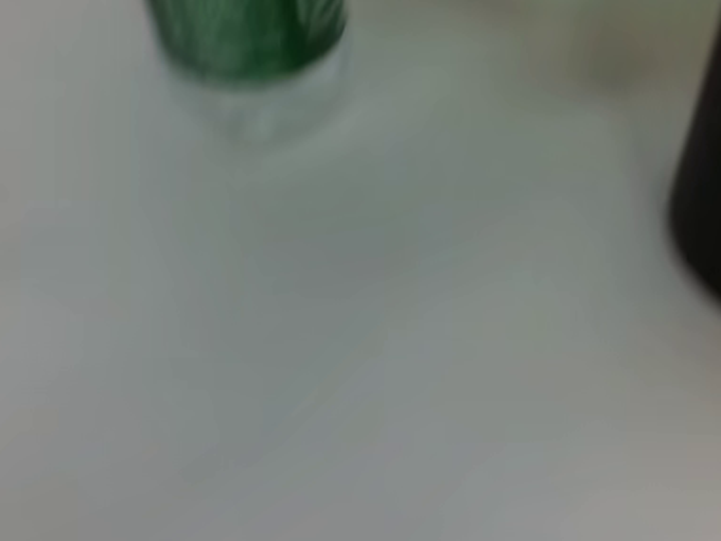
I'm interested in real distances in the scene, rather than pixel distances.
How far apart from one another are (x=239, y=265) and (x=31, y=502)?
0.087m

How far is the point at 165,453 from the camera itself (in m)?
0.305

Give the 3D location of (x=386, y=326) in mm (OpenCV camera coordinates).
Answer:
(7, 16, 323)

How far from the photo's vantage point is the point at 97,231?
346mm

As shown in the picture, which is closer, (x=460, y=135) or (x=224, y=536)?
(x=224, y=536)

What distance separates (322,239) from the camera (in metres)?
0.340

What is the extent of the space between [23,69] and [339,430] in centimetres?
16.8

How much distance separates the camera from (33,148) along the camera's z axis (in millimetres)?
364

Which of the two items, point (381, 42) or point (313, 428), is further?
point (381, 42)

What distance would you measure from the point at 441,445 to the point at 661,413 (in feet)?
0.195

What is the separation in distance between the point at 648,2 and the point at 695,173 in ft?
0.319

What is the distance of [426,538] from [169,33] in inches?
6.19

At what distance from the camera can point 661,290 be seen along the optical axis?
12.76 inches

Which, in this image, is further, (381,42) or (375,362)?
(381,42)

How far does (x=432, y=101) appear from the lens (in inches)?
14.45

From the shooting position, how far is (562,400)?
0.307 metres

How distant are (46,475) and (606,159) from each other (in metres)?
0.187

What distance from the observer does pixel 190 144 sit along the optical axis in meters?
0.362

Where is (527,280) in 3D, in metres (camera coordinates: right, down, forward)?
(0.048, 0.003, 0.329)

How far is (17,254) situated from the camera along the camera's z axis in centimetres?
34.3

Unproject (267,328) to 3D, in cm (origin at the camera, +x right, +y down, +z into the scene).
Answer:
(-2.6, 1.6, 32.4)
